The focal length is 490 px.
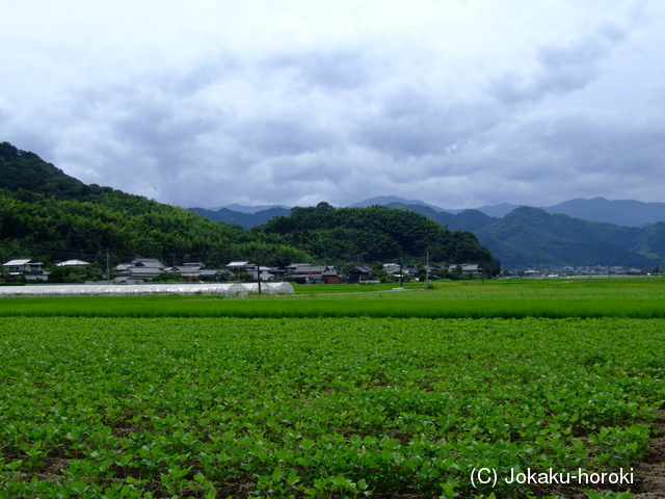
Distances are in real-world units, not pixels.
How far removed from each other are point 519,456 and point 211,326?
1440cm

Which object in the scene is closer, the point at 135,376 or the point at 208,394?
the point at 208,394

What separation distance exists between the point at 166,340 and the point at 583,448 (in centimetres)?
1159

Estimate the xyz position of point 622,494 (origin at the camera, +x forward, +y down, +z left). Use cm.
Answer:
(404, 201, -239)

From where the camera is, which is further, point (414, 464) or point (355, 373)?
point (355, 373)

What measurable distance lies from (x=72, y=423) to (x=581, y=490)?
5.79 m

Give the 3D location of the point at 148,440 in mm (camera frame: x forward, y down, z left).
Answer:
(5500, 2139, 2069)

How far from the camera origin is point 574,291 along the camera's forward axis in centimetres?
4709

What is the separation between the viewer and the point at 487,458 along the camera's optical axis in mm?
4766

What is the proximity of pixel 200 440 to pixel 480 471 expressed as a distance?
3.33m

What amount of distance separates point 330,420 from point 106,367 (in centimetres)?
588

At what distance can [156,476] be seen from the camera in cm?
517

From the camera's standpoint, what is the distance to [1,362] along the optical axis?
35.6 feet

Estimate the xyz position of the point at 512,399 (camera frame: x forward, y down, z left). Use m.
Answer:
(7.12, 2.18, -2.62)

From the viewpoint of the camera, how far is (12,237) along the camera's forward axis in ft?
236

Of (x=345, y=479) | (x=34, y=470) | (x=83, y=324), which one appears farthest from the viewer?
(x=83, y=324)

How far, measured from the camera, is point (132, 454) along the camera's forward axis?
5.05 metres

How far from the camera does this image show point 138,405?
23.2ft

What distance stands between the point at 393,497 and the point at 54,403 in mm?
5367

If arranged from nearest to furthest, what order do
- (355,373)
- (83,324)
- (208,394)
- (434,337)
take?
(208,394), (355,373), (434,337), (83,324)

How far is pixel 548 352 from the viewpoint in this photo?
11062mm

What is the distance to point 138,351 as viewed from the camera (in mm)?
12078

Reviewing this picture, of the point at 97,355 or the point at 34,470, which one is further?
the point at 97,355
